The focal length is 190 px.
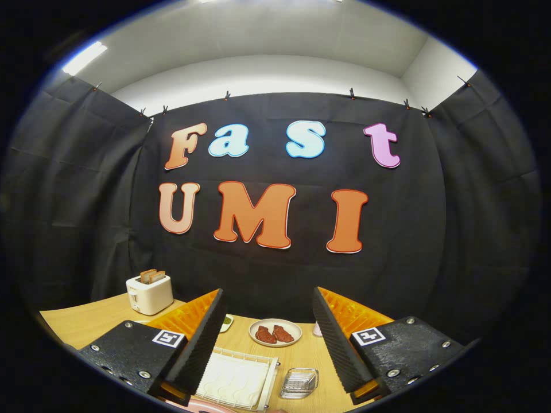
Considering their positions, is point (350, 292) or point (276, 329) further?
point (350, 292)

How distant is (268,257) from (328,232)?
27.0cm

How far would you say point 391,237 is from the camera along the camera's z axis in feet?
2.22

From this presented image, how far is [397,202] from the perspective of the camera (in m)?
0.69

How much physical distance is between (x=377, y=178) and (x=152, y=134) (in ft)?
4.52

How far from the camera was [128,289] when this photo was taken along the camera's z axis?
1.520 feet

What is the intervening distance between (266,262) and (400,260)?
59.0 centimetres

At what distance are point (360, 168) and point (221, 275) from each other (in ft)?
2.69

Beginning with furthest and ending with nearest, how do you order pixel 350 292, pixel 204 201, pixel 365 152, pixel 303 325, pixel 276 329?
1. pixel 204 201
2. pixel 365 152
3. pixel 350 292
4. pixel 303 325
5. pixel 276 329

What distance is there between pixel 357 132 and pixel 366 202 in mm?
389

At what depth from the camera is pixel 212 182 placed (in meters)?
0.85

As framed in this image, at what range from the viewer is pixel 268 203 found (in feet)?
2.55

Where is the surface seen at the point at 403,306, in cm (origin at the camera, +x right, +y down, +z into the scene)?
(61.0, 52.3, 60.3)

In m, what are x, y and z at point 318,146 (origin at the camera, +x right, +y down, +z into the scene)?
(0.195, -0.308, 0.789)

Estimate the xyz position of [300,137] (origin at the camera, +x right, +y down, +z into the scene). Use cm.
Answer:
(11.7, -36.3, 81.0)

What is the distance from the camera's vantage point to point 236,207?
0.80 m

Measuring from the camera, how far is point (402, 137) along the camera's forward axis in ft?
2.38

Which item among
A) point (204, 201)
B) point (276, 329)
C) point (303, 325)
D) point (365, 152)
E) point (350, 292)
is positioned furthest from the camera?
point (204, 201)

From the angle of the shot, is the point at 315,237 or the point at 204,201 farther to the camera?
the point at 204,201

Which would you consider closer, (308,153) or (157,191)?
(308,153)

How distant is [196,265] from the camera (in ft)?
2.63

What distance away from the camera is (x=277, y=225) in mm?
760

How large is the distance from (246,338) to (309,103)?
1.22m
